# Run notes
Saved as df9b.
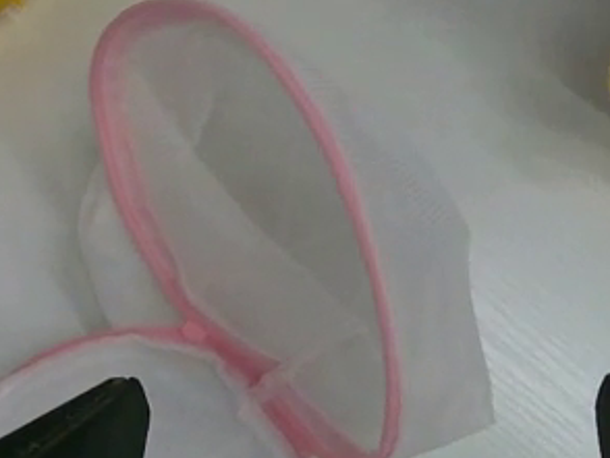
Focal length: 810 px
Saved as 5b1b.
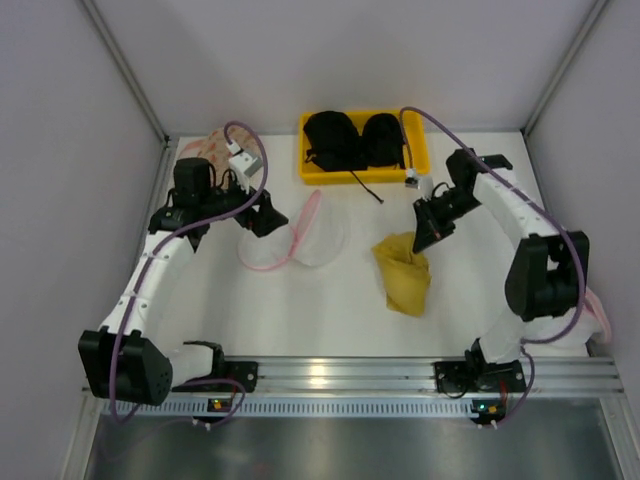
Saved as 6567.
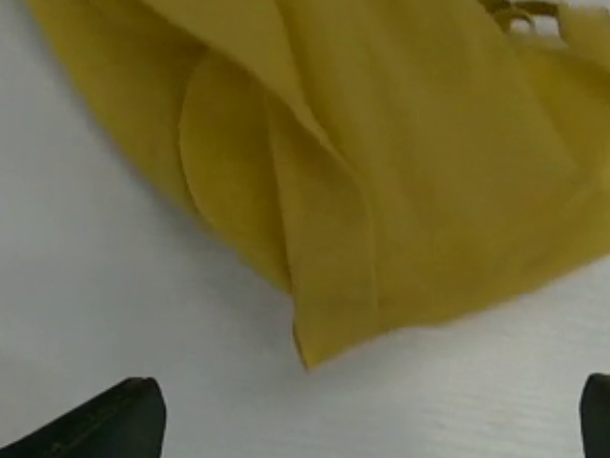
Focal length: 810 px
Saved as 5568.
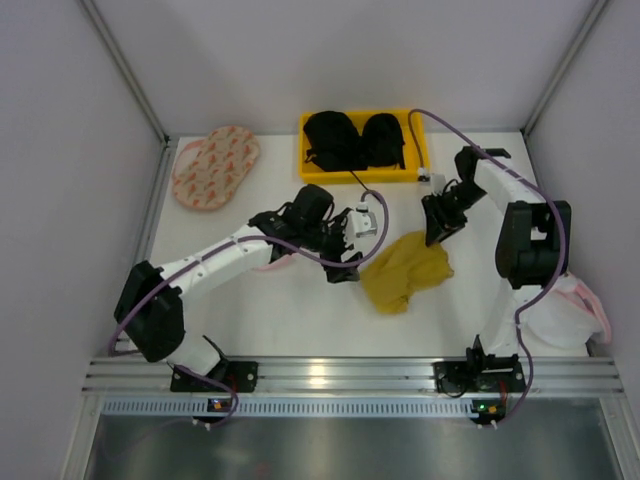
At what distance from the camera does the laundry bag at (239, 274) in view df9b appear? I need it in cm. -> 34.4 cm
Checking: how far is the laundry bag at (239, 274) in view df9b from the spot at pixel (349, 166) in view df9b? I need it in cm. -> 10.1 cm
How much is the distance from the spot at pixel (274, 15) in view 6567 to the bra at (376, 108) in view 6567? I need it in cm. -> 3.9 cm
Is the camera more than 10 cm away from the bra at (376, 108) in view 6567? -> Yep
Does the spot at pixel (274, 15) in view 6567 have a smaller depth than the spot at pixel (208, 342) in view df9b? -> Yep
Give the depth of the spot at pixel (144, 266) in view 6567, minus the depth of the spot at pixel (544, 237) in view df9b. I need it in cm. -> -12.2 cm
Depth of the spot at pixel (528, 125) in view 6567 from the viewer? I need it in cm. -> 24.6 cm
